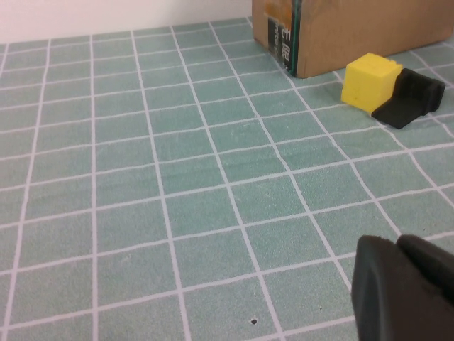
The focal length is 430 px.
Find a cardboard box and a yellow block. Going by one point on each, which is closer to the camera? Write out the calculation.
Cardboard box: at (316, 38), depth ≈ 42.7 cm
Yellow block: at (371, 76), depth ≈ 37.7 cm
Compare the depths: 37.7 < 42.7
Closer to the camera: yellow block
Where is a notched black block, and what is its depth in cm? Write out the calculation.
Position in the image: (418, 94)
Edges: (394, 127), (428, 77)
Size in the image = √((428 − 394)² + (127 − 77)²) = 60 px
Actual size ≈ 5.1 cm
Distance from the camera = focal length × actual size / size in the image = 430 × 5.1 / 60 = 36.5 cm
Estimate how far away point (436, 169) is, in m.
0.33
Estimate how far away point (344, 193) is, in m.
0.31
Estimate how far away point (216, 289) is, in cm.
25.8
